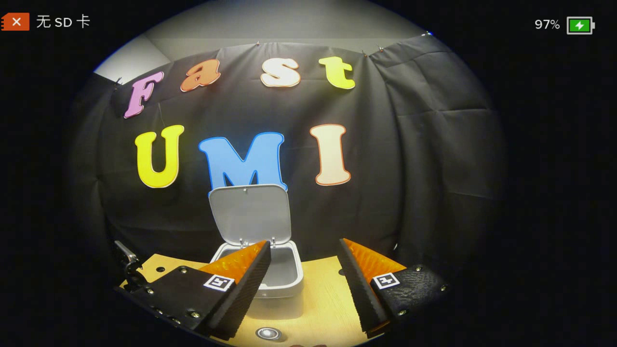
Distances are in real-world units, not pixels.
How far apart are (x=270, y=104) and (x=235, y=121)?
0.16 m

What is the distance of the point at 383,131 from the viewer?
69.7cm

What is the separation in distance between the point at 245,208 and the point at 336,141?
19.85 inches

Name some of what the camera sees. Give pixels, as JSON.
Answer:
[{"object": "metal clamp", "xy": [127, 260]}, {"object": "open bin", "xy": [291, 282]}]

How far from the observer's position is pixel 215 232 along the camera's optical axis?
56.6 centimetres

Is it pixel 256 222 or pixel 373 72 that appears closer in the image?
pixel 256 222

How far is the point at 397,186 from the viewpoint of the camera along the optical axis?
70.5 centimetres

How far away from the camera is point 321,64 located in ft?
2.02

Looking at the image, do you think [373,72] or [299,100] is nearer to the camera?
[299,100]

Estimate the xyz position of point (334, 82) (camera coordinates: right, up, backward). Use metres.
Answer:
(0.146, 0.551, -0.642)

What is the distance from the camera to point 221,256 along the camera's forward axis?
291 millimetres

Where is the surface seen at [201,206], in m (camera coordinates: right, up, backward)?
(-0.449, -0.143, -0.542)

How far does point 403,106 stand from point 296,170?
711mm

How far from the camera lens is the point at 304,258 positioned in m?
0.68

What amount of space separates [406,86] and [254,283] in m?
1.05

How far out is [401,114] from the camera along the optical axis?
661 mm

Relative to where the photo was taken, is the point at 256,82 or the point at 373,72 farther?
the point at 373,72

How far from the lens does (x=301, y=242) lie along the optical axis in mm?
670
